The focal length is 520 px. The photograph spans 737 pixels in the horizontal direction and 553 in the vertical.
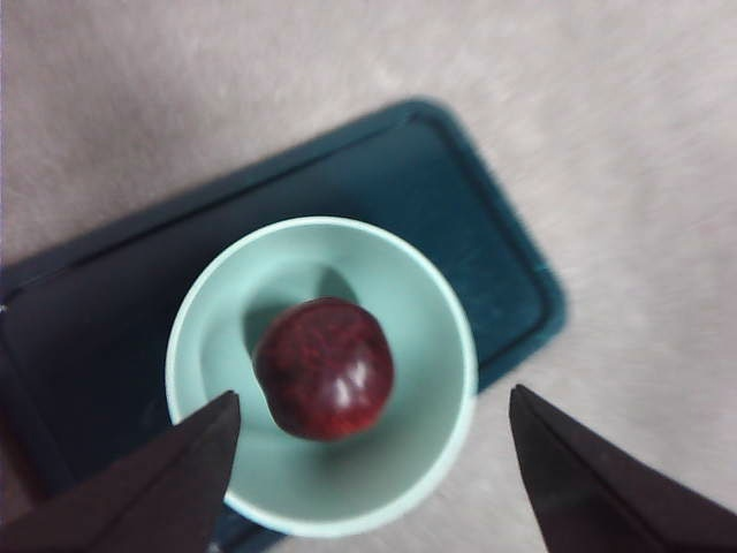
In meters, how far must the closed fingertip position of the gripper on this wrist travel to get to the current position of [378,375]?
0.092

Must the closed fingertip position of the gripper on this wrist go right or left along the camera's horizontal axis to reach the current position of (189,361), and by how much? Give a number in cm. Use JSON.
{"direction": "left", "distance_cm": 7.5}

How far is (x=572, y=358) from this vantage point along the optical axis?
306mm

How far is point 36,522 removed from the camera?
0.072 m

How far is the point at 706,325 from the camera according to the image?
0.339m

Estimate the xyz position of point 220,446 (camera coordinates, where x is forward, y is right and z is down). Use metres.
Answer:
(0.109, -0.032, 0.035)

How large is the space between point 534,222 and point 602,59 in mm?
145

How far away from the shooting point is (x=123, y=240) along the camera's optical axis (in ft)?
0.814

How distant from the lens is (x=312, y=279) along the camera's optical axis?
10.36 inches

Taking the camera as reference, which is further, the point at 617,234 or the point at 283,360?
the point at 617,234

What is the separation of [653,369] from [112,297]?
303 mm

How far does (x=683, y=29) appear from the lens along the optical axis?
1.323 ft

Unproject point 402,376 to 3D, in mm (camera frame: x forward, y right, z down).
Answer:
(247, 12, 47)

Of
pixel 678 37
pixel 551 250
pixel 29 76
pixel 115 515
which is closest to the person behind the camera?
pixel 115 515

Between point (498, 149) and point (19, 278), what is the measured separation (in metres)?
0.264

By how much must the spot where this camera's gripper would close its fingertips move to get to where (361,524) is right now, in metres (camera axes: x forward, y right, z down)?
(0.072, -0.007, 0.062)

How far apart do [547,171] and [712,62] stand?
0.192 m

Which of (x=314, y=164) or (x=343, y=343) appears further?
(x=314, y=164)

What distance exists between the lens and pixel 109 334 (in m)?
0.236

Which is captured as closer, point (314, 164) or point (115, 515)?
point (115, 515)

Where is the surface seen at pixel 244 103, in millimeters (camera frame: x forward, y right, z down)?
(288, -73, -96)

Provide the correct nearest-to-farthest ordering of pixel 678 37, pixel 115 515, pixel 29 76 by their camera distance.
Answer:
pixel 115 515 → pixel 29 76 → pixel 678 37

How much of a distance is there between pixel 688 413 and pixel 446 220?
0.188 meters

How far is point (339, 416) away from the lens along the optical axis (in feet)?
0.677

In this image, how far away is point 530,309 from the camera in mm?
301

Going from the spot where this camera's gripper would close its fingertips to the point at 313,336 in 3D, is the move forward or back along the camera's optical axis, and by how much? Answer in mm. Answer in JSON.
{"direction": "forward", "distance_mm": 91}

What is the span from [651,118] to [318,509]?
0.340m
